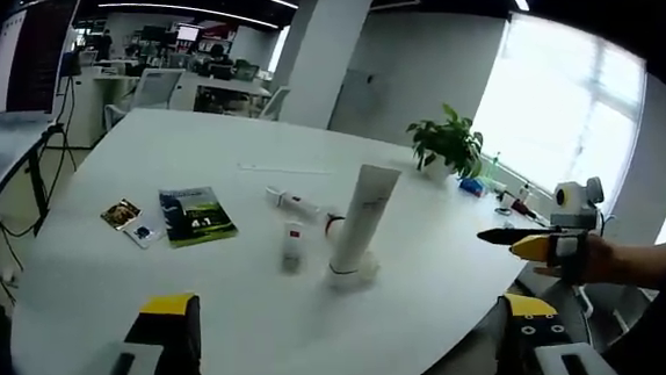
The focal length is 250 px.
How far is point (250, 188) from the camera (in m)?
0.516
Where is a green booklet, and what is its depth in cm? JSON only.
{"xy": [197, 220], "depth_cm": 35.4}
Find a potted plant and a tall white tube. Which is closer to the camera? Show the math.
Potted plant: at (447, 148), depth ≈ 103.7 cm
Tall white tube: at (375, 185), depth ≈ 28.4 cm
Comparison: 28.4 < 103.7
Closer to the camera: tall white tube
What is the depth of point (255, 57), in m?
5.476
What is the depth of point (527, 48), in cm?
181.1
